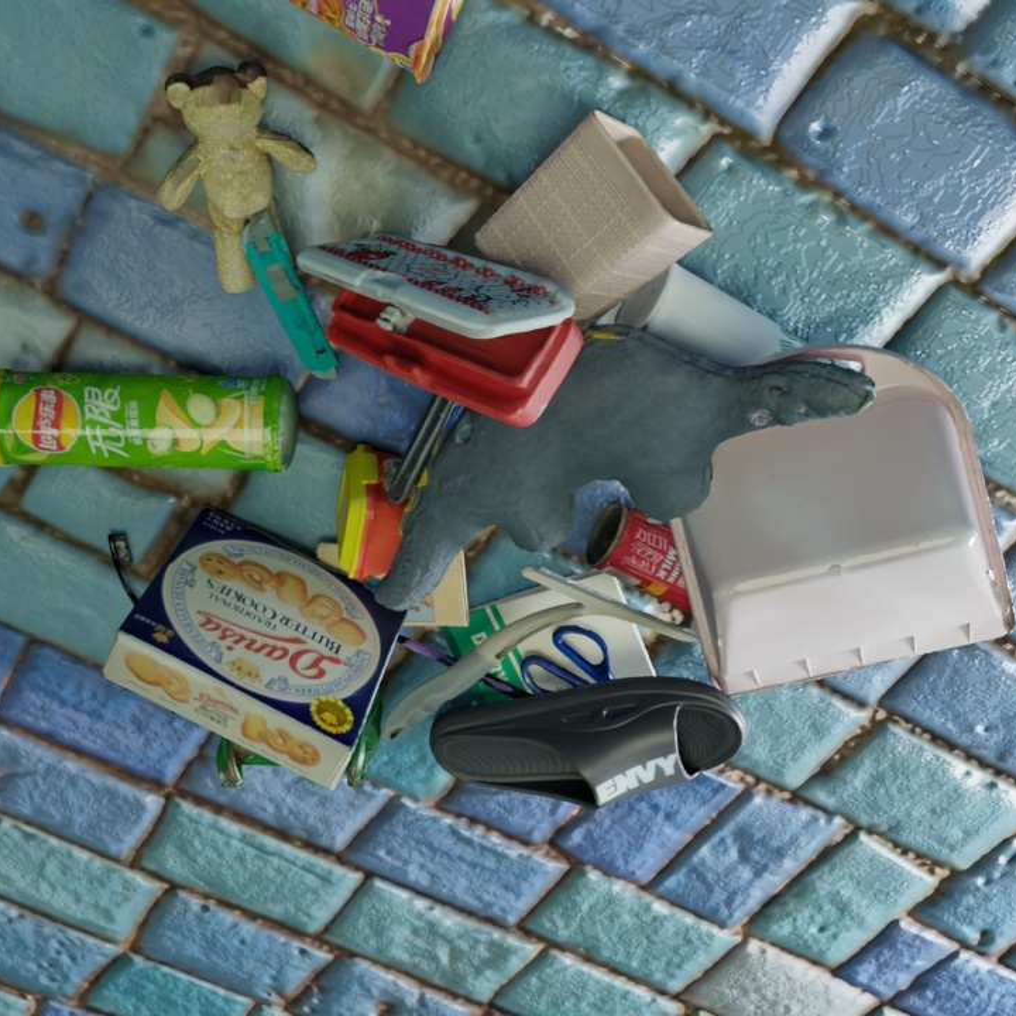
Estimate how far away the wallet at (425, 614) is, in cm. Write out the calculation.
Edges: (317, 559), (466, 569)
Physical size parallel to the image plane ≈ 11.8 cm
Size in pixels = √((466 - 317)² + (569 - 559)²) = 149 px
Focal length ≈ 1290 px
Distance = focal length · physical size / size in pixels = 1290 · 11.8 / 149 = 102.2 cm
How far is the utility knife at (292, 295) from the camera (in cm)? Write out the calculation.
Edges: (252, 217), (326, 379)
Physical size parallel to the image plane ≈ 12.1 cm
Size in pixels = √((326 - 252)² + (379 - 217)²) = 178 px
Distance = focal length · physical size / size in pixels = 1290 · 12.1 / 178 = 87.7 cm
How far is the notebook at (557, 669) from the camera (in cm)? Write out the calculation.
Edges: (587, 574), (587, 805)
Physical size parallel to the image plane ≈ 19.3 cm
Size in pixels = 805 - 574 = 231 px
Distance = focal length · physical size / size in pixels = 1290 · 19.3 / 231 = 107.8 cm
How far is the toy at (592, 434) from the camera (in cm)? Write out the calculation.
Edges: (398, 544), (874, 380)
Physical size parallel to the image plane ≈ 32.7 cm
Size in pixels = √((874 - 398)² + (544 - 380)²) = 503 px
Distance = focal length · physical size / size in pixels = 1290 · 32.7 / 503 = 83.9 cm
